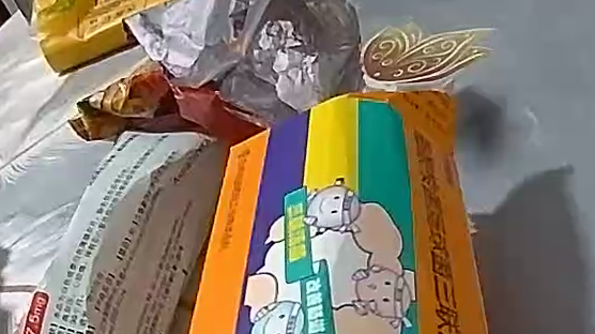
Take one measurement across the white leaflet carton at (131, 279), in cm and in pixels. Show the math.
Physical span ≈ 3.9 cm
Edge pixels: (61, 244), (179, 303)
Apparent span = √((179 − 61)² + (303 − 244)²) = 132 px
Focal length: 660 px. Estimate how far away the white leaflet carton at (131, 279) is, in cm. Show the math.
Distance = focal length × physical span / apparent span = 660 × 3.9 / 132 = 19.5 cm
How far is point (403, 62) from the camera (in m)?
0.27
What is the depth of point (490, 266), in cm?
17.3
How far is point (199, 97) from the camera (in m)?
0.19
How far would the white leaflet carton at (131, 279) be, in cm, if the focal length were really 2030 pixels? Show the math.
Distance = focal length × physical span / apparent span = 2030 × 3.9 / 132 = 60.0 cm
